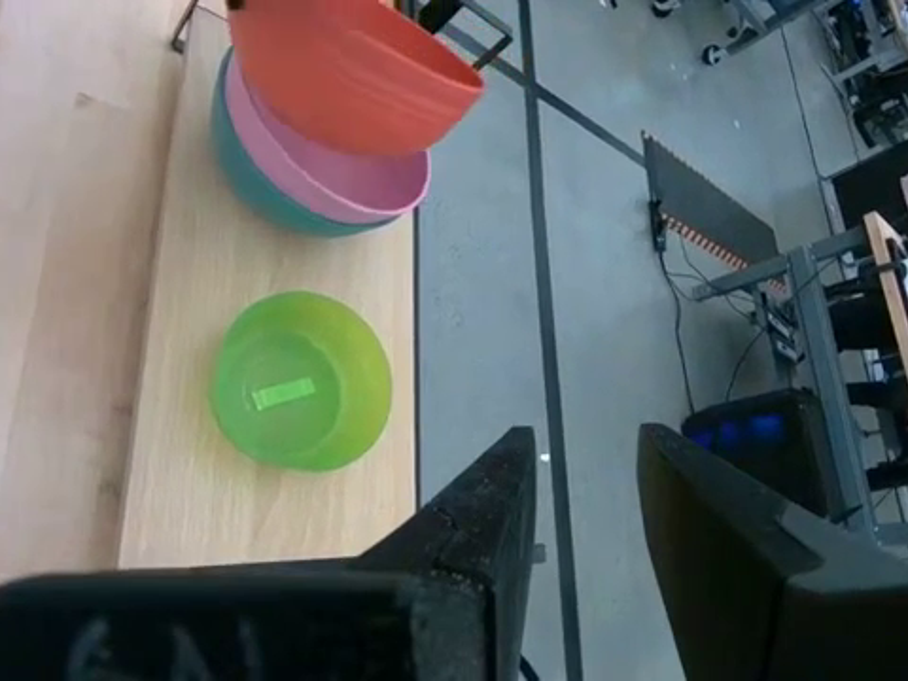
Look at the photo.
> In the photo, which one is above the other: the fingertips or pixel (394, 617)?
The fingertips.
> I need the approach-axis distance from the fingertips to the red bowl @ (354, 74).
~26.3 centimetres.
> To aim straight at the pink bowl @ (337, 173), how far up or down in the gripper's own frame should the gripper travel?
1.9 centimetres up.
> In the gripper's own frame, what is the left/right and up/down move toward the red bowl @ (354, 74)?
10.4 centimetres to the left; 7.6 centimetres up.
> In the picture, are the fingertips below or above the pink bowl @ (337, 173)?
Below.
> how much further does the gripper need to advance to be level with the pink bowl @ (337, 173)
~32.0 centimetres.
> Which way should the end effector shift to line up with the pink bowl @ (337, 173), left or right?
Left.
